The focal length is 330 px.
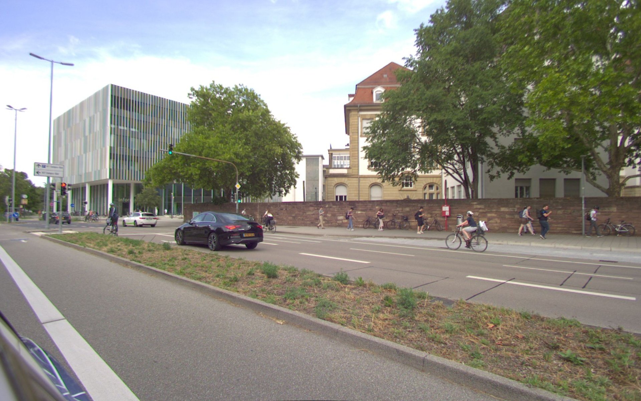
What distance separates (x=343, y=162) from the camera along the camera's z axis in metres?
49.6

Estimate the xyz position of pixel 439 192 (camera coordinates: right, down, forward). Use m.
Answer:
(16.12, -0.79, 43.23)

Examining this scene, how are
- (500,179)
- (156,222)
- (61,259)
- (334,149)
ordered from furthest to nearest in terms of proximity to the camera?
(334,149) > (156,222) > (500,179) > (61,259)

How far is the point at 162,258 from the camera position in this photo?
9.26 m

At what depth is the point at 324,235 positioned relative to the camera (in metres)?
22.1

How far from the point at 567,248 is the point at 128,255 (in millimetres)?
17802

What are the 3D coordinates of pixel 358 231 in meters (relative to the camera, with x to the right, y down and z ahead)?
(3.19, 2.34, 25.02)

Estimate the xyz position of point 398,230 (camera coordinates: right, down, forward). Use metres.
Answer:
(6.34, 2.30, 25.44)

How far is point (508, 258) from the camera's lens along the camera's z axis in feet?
39.0

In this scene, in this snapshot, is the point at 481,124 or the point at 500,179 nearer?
the point at 481,124

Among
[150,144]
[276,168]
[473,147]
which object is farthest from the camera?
[150,144]

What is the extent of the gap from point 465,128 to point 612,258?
949cm

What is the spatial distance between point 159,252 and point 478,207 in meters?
20.0

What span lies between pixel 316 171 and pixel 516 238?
177 ft

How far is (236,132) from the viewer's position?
37.0m

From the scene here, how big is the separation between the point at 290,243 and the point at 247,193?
2225 centimetres

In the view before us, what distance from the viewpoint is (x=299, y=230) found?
88.1 ft

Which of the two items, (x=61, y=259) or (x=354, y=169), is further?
(x=354, y=169)

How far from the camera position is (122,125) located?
73.2 metres

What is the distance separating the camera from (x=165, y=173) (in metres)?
34.6

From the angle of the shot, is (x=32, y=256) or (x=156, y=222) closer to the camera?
(x=32, y=256)

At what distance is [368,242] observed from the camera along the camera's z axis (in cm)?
1855

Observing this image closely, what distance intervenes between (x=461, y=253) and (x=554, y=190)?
21393 mm
